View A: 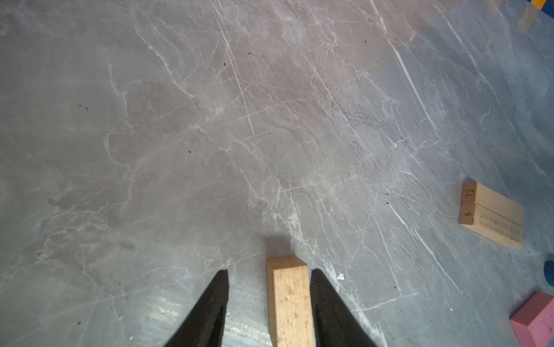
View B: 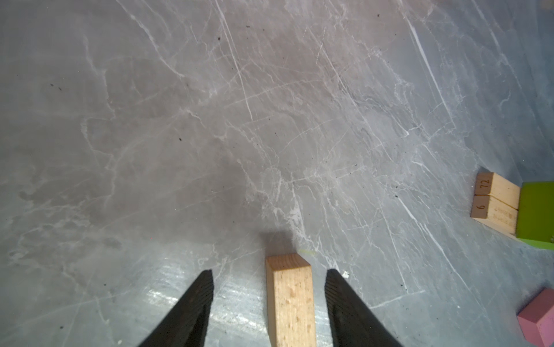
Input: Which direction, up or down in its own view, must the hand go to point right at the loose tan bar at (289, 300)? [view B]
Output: The gripper should go down.
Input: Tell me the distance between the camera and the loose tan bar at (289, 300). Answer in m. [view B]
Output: 0.138 m.
